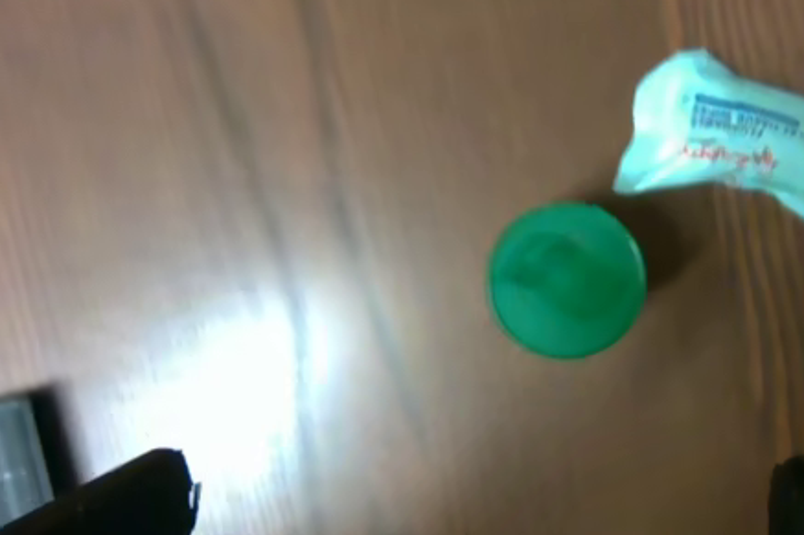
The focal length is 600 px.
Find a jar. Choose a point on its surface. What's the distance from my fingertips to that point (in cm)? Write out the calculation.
Where the fingertips would meet: at (473, 486), depth ≈ 9.5 cm
Jar: at (567, 280), depth ≈ 24.3 cm
Forward = object depth - fingertip depth = 24.3 - 9.5 = 14.8 cm
Right of the fingertips ≈ 3.6 cm
Down from the fingertips ≈ -3.2 cm
Distance = √(forward² + right² + down²) = √(14.8² + 3.6² + (-3.2)²) = 15.6 cm
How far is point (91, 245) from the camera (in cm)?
33.5
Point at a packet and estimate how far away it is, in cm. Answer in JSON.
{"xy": [751, 122], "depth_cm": 27.4}
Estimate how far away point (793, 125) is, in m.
0.27
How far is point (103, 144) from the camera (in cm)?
33.3
